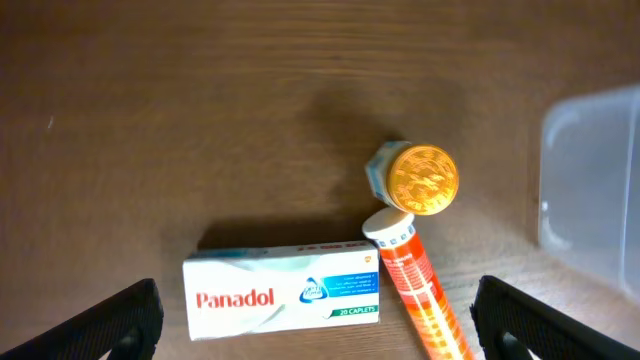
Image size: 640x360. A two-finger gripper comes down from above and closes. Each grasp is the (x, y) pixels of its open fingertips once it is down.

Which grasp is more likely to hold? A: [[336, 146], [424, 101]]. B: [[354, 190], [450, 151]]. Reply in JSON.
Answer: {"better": "B", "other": "misses"}

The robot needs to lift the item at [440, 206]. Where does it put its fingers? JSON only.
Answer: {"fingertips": [[393, 222], [415, 127]]}

